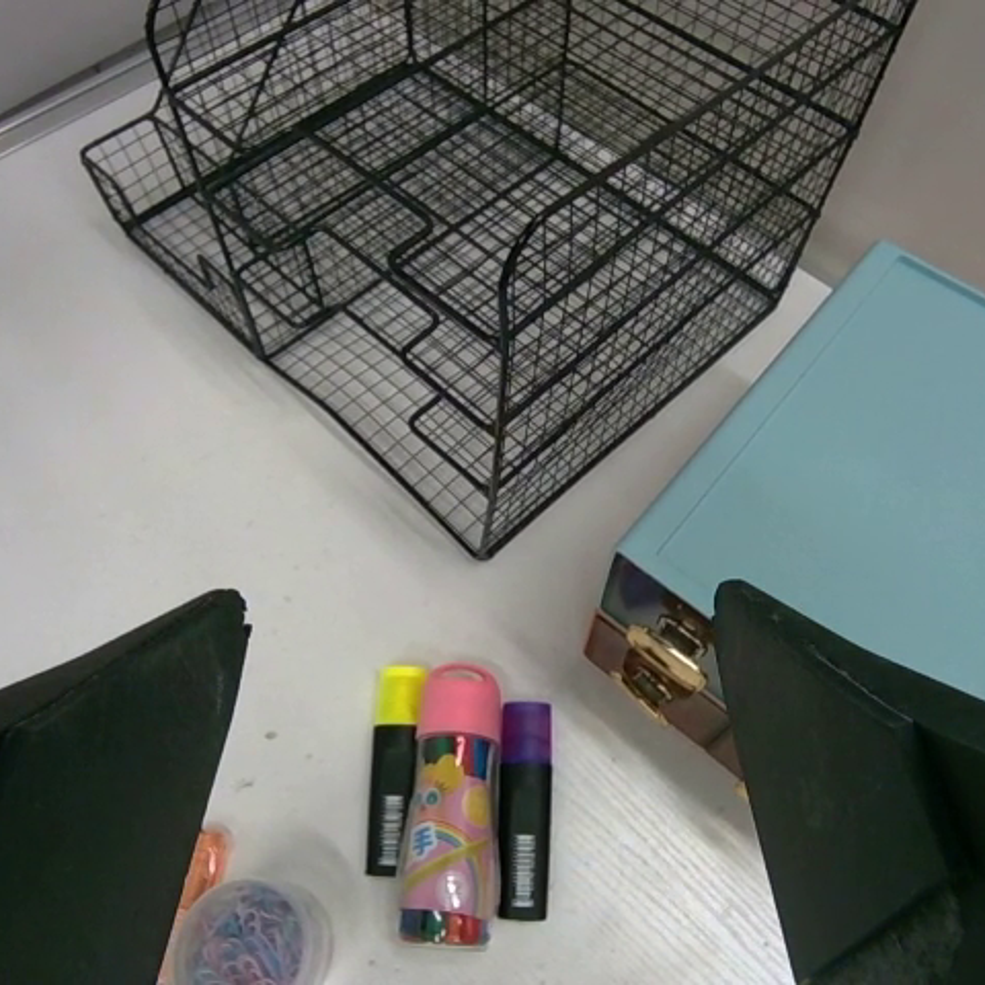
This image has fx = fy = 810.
**Question:** Would the teal box at x=934, y=473 be on the left or right hand side of a person looking over the camera's shoulder?
**Answer:** right

**Question:** Would the test x > width / 2 evaluate to true for the teal box at x=934, y=473?
**Answer:** yes

